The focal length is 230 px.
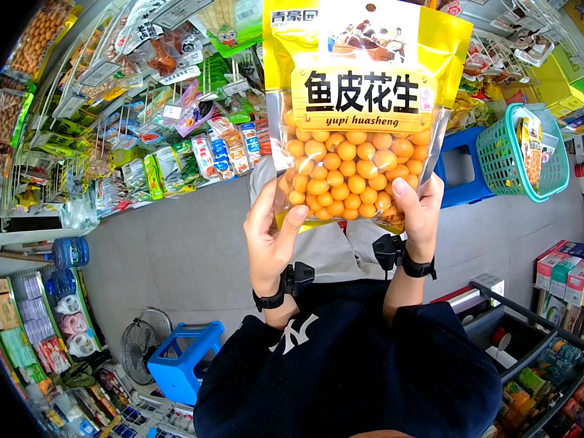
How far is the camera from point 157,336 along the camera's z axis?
3.992 feet

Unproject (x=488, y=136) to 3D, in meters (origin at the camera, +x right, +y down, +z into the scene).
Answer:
(0.640, -0.277, 0.491)

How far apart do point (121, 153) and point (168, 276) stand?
813mm

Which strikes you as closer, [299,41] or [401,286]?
[299,41]

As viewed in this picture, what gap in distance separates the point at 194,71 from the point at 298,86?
36.1 centimetres

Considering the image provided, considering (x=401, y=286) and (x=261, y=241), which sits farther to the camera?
(x=401, y=286)

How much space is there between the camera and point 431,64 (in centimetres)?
11.5

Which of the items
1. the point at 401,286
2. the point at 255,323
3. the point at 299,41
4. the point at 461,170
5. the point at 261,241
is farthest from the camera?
the point at 461,170

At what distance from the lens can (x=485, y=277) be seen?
0.966 m

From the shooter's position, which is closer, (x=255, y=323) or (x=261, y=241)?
(x=261, y=241)

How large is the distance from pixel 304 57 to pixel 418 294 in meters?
0.374

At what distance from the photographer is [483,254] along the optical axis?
3.318 ft

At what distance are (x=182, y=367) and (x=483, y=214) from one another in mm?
1839

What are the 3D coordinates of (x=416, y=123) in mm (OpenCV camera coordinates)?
(95, -75, 144)

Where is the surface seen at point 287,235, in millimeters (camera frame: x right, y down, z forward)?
(-5, 17, 226)

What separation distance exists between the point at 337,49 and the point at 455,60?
0.315 ft

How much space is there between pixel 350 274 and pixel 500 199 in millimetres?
1303

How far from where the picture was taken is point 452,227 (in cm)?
101.6

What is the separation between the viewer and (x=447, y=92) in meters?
0.128

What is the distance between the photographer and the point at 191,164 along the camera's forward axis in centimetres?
90.8

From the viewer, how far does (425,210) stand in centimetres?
20.2

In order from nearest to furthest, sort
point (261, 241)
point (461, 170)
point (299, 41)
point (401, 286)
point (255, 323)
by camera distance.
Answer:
point (299, 41)
point (261, 241)
point (401, 286)
point (255, 323)
point (461, 170)

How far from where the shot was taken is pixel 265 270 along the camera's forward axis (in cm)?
25.4
